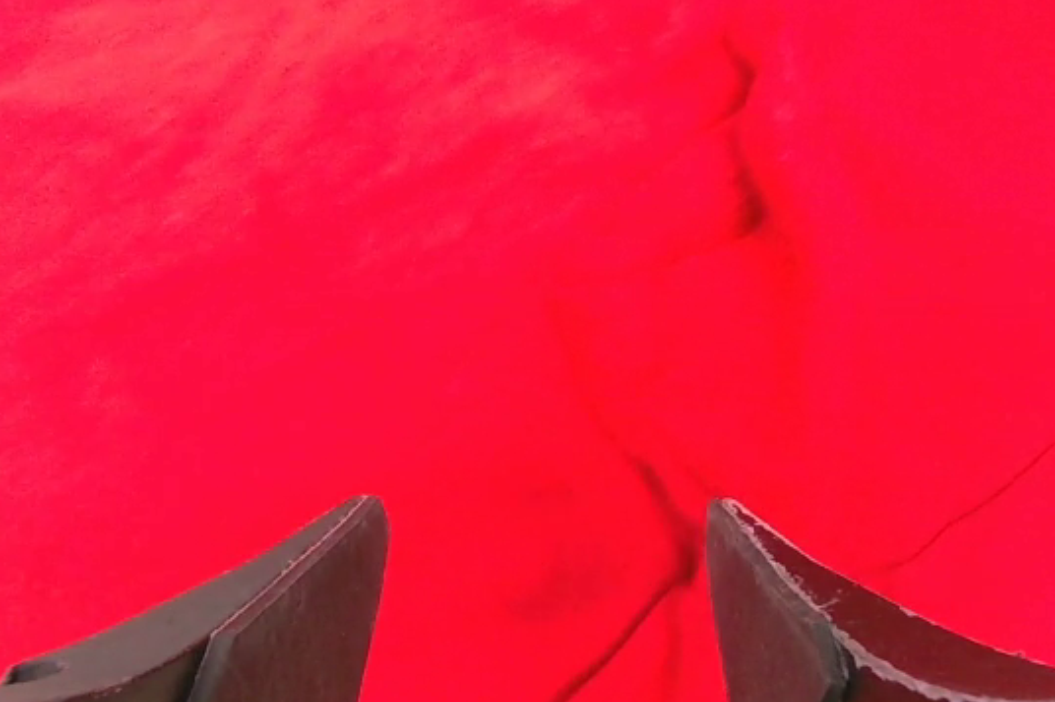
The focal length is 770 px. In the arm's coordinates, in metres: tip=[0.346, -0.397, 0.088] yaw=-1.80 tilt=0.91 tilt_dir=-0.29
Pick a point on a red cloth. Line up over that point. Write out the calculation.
Red cloth: at (554, 229)
Where the gripper would land: (534, 490)
Offset right in the picture ≈ 0.004 m
Offset up in the picture ≈ 0.075 m
Picture right, in the arm's axes = (cos(yaw), sin(yaw)) = (cos(-1.80), sin(-1.80)) = (-0.227, -0.974)
Picture up, in the arm's axes = (-sin(yaw), cos(yaw)) = (0.974, -0.227)
Move = offset right · picture right + offset up · picture up = 0.004 · (-0.227, -0.974) + 0.075 · (0.974, -0.227) = (0.072, -0.021) m
Target = tip + move = (0.346, -0.397) + (0.072, -0.021) = (0.418, -0.418) m
Length of the move = √(0.072² + (-0.021)²) = 0.075 m
Lined up to begin with (within 0.02 m)? 0.075 ≥ 0.02, so no
